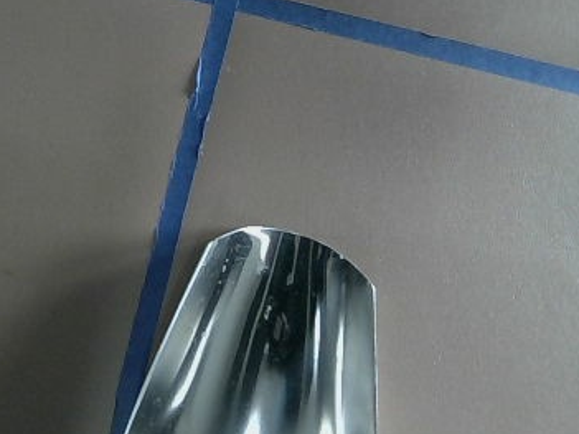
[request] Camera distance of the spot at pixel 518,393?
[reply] About 34.3 centimeters
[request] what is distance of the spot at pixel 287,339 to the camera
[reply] About 31.0 centimeters
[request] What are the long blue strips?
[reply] Blue tape
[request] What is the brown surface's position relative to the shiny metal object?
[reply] The brown surface is under the shiny metal object.
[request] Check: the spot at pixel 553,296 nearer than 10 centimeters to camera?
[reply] No
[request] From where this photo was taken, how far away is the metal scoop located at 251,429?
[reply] About 30.5 centimeters
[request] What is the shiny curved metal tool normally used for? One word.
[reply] Scooping
